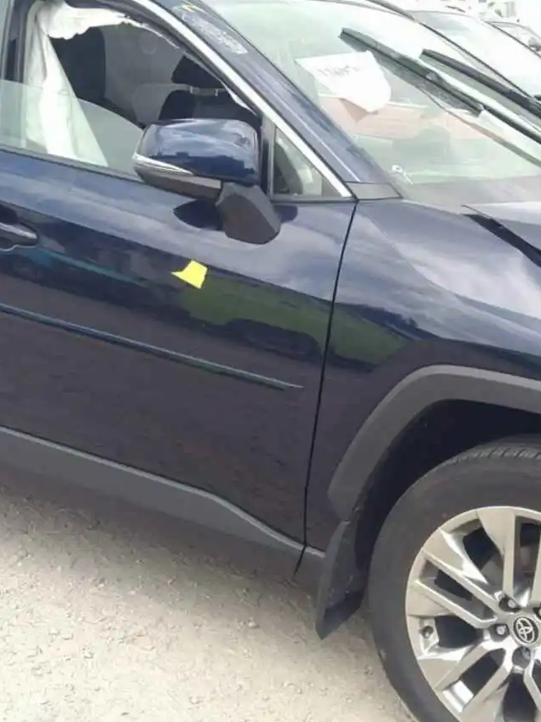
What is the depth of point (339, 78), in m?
3.297
